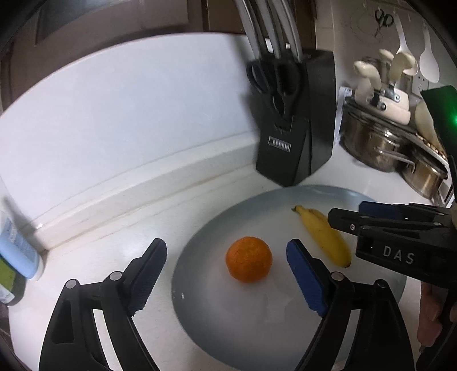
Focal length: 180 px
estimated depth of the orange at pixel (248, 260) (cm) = 14.8
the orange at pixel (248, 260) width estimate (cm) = 4.5
